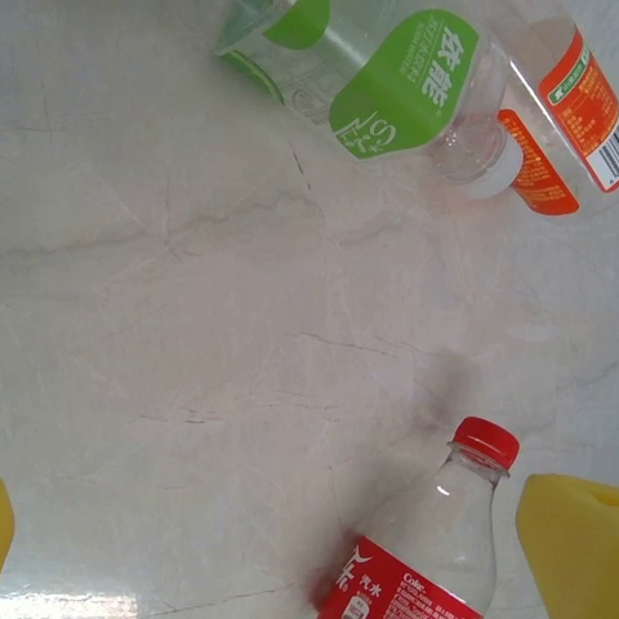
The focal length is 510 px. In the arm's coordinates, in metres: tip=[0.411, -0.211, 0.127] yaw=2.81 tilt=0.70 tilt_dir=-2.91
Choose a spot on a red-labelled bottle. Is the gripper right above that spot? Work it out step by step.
Red-labelled bottle: pixel (423, 561)
Where the gripper would land: (89, 387)
Offset right in the image ~ 0.128 m
Offset up in the image ~ -0.089 m
Image right, in the arm's axes = (cos(yaw), sin(yaw)) = (cos(2.81), sin(2.81)) = (-0.946, 0.326)
Image up, in the arm's axes = (-sin(yaw), cos(yaw)) = (-0.326, -0.946)
Move = offset right * image right + offset up * image up = 0.128 * (-0.946, 0.326) + (-0.089) * (-0.326, -0.946) = (-0.092, 0.126) m
Goal = tip + move = (0.411, -0.211) + (-0.092, 0.126) = (0.319, -0.085) m
Length of the move = sqrt((-0.092)**2 + 0.126**2) = 0.156 m
Lined up (within 0.02 m)? 0.156 >= 0.02, so no
